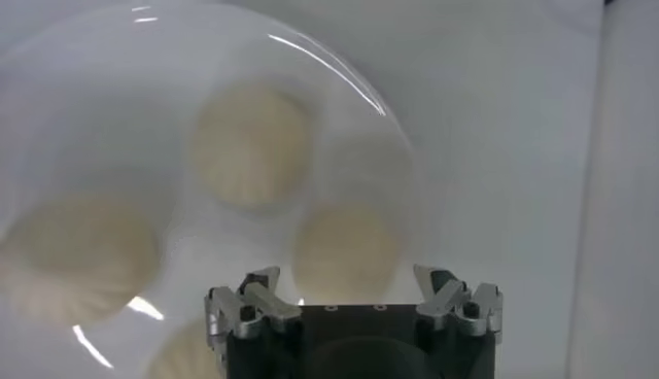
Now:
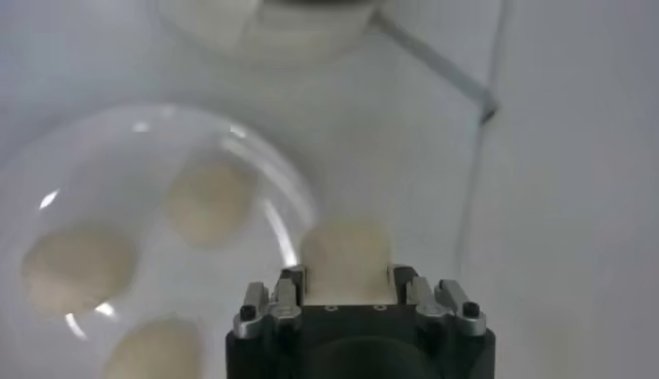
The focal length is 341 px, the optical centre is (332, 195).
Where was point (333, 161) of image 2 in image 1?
[416, 83]
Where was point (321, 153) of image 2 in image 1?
[400, 73]
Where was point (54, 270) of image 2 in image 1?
[44, 263]
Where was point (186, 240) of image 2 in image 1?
[227, 208]
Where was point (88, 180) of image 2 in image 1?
[76, 129]
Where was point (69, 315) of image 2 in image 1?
[76, 327]
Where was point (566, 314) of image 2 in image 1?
out of view
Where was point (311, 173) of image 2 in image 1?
[389, 101]
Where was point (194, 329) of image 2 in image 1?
hidden
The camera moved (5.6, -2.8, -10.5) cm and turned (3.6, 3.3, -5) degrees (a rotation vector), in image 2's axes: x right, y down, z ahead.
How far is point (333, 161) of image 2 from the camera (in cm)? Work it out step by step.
In image 1: (416, 83)
Lens distortion: small
Corrected for the turn = (416, 83) rotated by (-3.6, -3.3, 5) degrees = (402, 114)
Shift in x = 402 - 333 = 69 px
Pixels from centre = 402 - 332 = 70 px
Depth = (focal length · move right - pixels from centre · move ahead) / shift = (341 · 5.6 - 70 · (-10.5)) / 69 = (1909.6 - (-735)) / 69 = 2644.6 / 69 = 38.3 cm
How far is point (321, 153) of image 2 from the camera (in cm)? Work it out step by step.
In image 1: (400, 73)
Lens distortion: small
Corrected for the turn = (400, 73) rotated by (-3.6, -3.3, 5) degrees = (388, 103)
Shift in x = 388 - 321 = 67 px
Pixels from centre = 388 - 332 = 56 px
Depth = (focal length · move right - pixels from centre · move ahead) / shift = (341 · 5.6 - 56 · (-10.5)) / 67 = (1909.6 - (-588)) / 67 = 2497.6 / 67 = 37.3 cm
